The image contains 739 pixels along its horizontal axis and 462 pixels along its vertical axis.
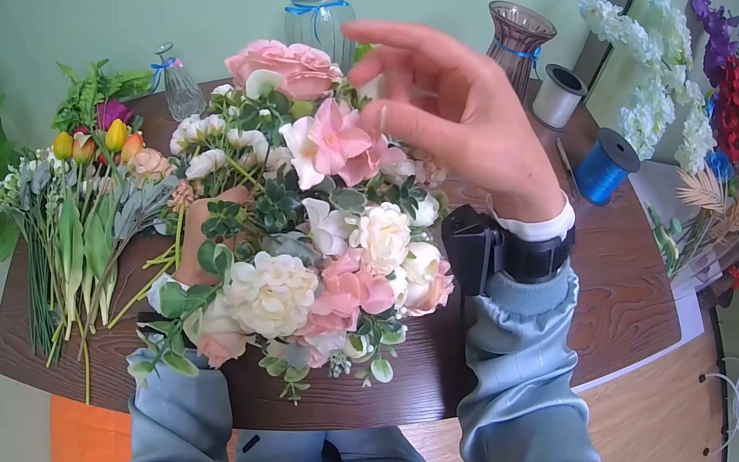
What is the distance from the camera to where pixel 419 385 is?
335 millimetres

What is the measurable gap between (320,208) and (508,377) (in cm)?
21.1

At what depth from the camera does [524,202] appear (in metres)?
0.19

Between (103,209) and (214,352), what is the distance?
1.214ft

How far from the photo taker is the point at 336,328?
0.18 m

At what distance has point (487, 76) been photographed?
0.16 meters

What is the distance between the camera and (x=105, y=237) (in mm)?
340

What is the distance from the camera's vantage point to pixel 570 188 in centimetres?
48.3

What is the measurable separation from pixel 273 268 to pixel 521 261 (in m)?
0.16

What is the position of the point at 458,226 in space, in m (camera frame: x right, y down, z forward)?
(0.060, -0.003, 0.221)

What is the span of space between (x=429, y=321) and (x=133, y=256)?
1.281 ft

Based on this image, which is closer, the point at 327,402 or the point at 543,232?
the point at 543,232

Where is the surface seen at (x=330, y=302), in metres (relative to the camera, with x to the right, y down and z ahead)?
(-0.020, 0.037, 0.169)

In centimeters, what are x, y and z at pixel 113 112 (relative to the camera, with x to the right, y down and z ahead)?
(-39.2, -19.2, 38.6)

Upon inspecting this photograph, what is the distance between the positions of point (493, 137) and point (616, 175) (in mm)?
424

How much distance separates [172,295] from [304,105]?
0.435 ft

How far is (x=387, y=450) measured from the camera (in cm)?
44.9

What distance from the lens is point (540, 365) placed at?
0.24 meters

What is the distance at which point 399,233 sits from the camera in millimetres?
185
